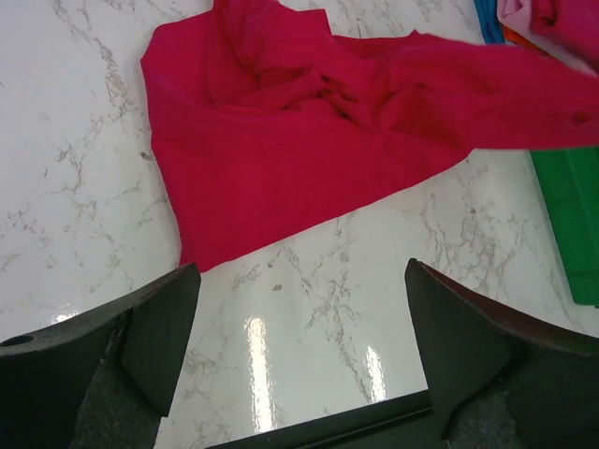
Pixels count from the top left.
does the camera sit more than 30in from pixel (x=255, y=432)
No
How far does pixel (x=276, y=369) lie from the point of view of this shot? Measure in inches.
Roughly 14.8in
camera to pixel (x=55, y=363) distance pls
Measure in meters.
Roughly 0.063m
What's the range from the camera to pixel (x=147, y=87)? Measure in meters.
Roughly 0.384m
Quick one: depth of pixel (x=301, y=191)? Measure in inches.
Roughly 16.9in
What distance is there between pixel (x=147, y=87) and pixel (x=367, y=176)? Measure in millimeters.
Roughly 274mm
